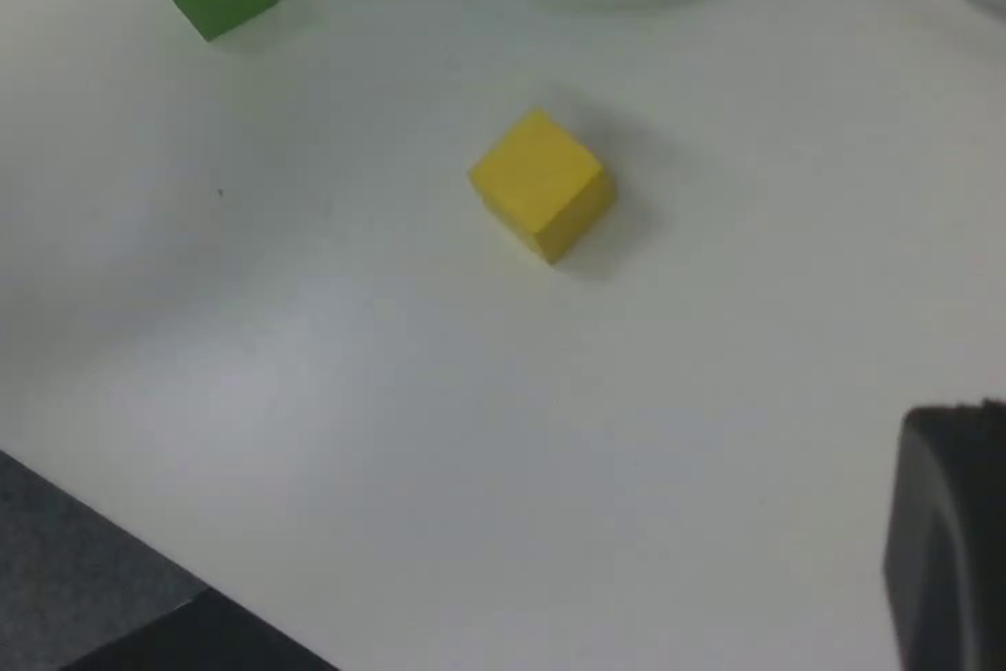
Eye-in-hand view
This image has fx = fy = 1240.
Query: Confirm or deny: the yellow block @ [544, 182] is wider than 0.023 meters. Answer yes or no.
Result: yes
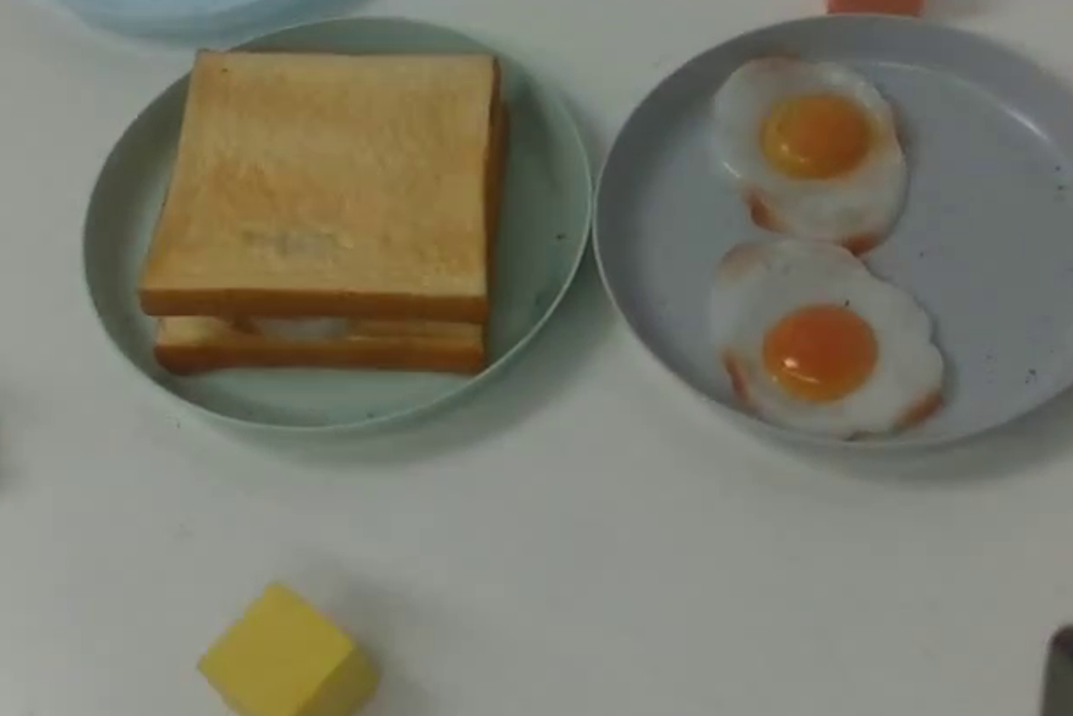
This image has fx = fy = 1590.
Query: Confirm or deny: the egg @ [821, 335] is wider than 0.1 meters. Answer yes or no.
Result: no
